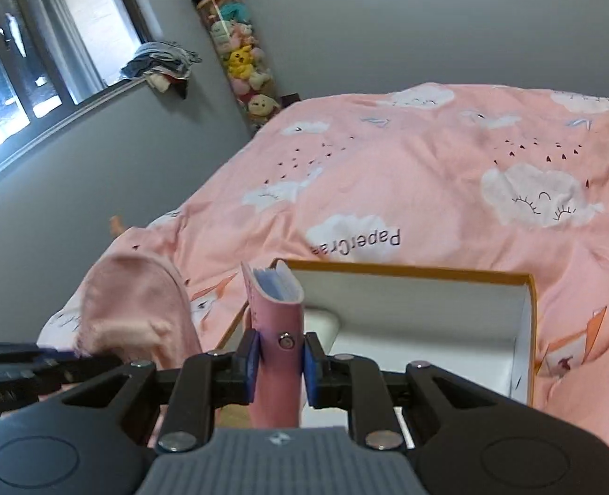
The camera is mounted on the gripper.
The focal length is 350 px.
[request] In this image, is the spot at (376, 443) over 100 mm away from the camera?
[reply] No.
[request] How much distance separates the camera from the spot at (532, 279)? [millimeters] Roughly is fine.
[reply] 285 mm.
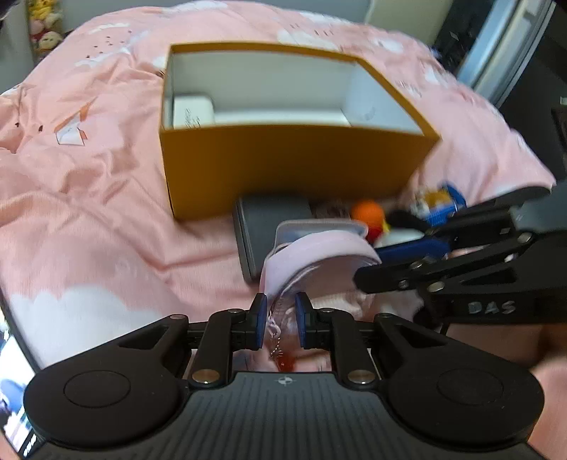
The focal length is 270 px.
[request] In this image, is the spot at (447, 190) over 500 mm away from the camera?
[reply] No.
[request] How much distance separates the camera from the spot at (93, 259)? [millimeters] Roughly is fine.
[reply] 154 mm.
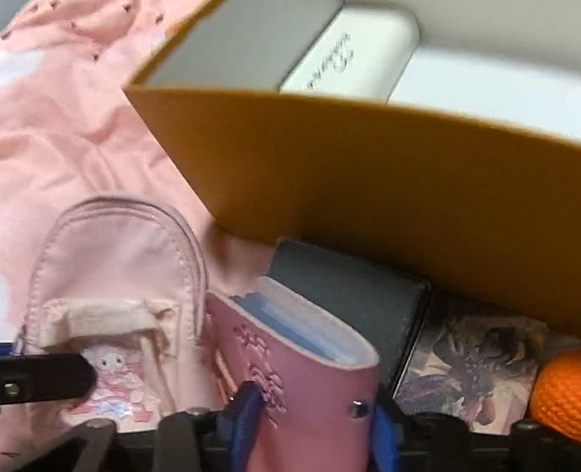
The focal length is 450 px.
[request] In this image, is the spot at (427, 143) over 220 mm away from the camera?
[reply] No.
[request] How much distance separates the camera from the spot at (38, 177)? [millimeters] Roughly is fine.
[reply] 269 mm.
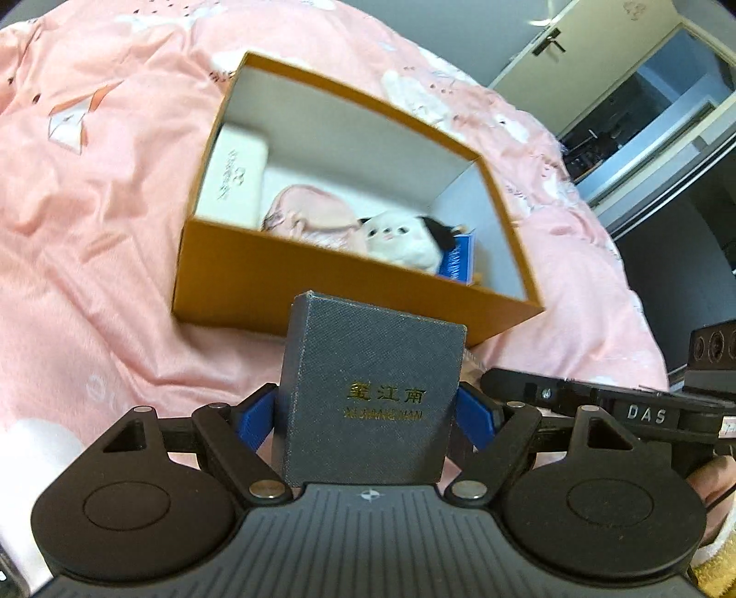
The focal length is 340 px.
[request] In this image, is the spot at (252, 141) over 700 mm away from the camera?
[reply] No.
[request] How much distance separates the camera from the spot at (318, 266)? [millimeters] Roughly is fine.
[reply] 192 mm.
